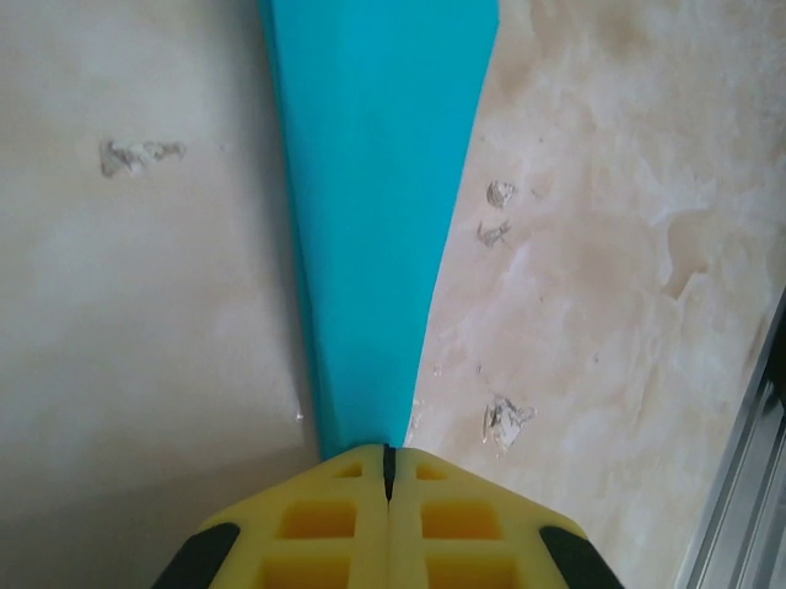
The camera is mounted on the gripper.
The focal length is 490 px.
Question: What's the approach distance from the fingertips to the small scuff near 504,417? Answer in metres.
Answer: 0.025 metres from the fingertips.

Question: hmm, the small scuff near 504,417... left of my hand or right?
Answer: Easy: right.

